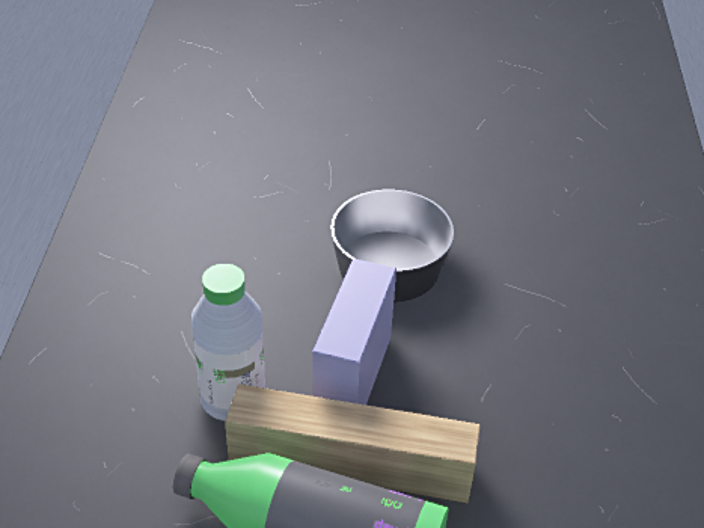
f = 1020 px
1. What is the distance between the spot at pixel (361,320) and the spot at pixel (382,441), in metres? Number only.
0.094
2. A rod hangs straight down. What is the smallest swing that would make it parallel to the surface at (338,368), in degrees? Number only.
0
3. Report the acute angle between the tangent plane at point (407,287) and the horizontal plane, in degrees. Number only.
79
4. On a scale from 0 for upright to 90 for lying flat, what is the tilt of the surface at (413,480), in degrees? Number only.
0
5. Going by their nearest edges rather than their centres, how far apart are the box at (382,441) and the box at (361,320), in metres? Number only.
0.010
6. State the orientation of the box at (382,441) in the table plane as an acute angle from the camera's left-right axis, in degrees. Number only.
11
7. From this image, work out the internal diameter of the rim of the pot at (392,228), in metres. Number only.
0.104
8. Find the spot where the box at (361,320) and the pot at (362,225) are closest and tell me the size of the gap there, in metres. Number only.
0.032
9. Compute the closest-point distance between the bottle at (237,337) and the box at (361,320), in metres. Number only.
0.043
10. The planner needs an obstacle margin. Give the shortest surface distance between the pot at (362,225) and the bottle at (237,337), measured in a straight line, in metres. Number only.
0.123
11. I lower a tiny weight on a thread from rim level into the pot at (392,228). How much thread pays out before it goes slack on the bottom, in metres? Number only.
0.044
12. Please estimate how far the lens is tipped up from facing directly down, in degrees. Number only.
47
